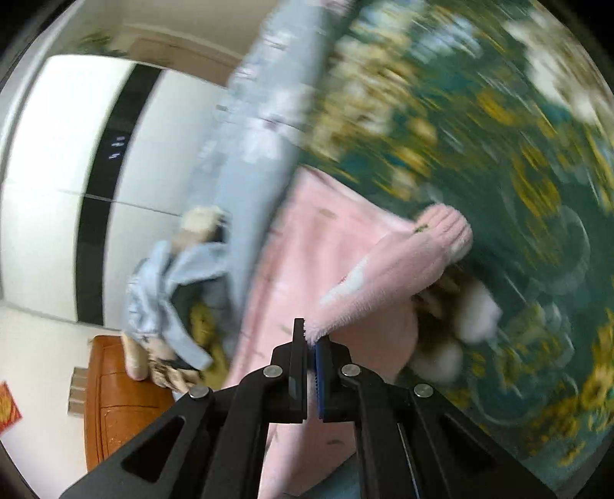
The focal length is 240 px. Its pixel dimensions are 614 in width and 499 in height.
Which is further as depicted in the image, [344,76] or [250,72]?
[250,72]

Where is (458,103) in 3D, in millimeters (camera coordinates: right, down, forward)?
(159, -170, 165)

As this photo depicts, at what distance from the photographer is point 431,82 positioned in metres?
0.190

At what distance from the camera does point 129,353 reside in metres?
0.874

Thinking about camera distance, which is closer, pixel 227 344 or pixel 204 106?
pixel 227 344

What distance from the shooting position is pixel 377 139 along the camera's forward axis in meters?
0.254

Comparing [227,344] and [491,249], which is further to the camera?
[227,344]

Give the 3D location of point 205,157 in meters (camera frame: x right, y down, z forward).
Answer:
(-0.476, -0.504, 0.954)

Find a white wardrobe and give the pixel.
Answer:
(58, 173)

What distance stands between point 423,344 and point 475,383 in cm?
6.1

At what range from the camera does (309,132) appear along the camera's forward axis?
36.9 centimetres

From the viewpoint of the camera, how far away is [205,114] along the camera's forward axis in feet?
4.079

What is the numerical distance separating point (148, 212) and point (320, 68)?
1429 mm

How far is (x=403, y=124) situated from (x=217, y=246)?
416mm

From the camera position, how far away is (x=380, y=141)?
0.818 ft

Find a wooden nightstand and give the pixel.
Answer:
(115, 392)

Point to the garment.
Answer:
(307,246)

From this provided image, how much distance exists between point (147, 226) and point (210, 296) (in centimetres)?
127.9

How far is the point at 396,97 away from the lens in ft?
0.761

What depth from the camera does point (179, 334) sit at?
41.4 cm
